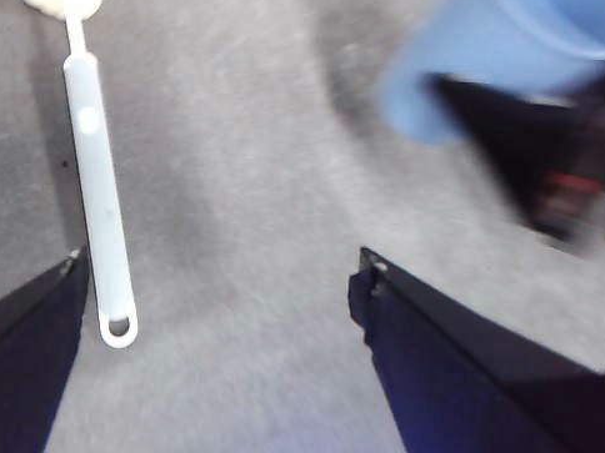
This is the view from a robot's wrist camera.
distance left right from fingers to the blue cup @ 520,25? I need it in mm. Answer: 129 to the right
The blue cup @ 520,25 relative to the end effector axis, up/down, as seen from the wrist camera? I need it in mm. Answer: 36 up
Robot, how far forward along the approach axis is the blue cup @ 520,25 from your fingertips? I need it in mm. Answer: 149
